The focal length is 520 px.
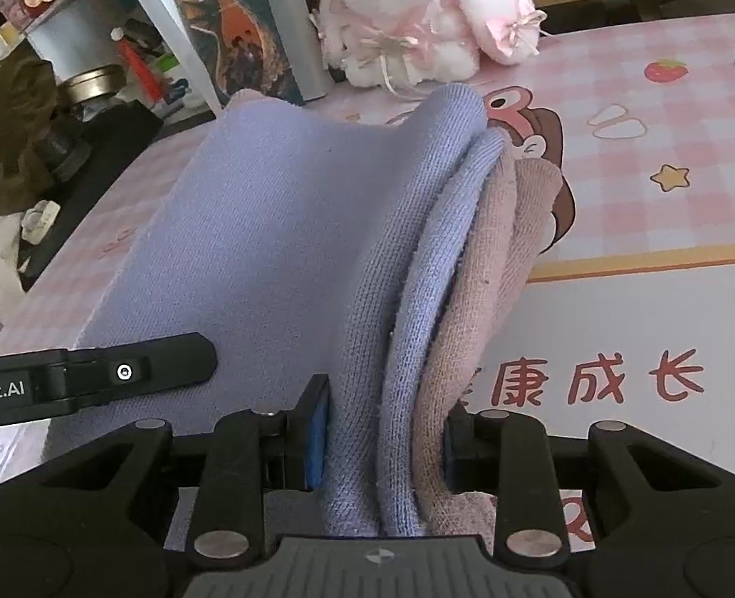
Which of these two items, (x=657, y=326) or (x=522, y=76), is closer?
(x=657, y=326)

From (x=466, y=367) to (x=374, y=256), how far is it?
40mm

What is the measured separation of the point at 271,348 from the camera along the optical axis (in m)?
0.17

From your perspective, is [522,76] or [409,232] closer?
[409,232]

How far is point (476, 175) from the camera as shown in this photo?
15.2 cm

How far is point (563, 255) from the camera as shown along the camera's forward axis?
0.28m

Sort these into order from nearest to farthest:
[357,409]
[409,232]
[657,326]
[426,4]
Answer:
1. [357,409]
2. [409,232]
3. [657,326]
4. [426,4]

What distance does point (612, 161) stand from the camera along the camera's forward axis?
0.31 metres

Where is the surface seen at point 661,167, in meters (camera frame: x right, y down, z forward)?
(0.184, -0.080, 0.290)

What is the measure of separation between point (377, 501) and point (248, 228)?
0.13 m

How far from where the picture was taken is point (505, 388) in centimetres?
24.7

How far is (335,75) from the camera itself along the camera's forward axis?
59.0 cm

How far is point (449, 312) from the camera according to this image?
0.424ft

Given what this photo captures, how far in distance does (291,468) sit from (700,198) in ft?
0.92

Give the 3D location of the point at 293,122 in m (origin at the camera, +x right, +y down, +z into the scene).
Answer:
(-0.035, -0.082, 0.239)

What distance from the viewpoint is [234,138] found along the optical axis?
23.8cm

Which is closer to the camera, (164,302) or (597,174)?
(164,302)

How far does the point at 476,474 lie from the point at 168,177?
64.9 cm

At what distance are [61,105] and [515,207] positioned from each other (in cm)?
88.3

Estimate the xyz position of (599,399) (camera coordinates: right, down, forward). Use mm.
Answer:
(103, 46, 220)

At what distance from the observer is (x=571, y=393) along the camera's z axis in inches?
8.97

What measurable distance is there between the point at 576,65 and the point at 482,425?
1.371 ft

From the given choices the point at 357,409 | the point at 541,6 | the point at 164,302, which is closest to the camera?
the point at 357,409
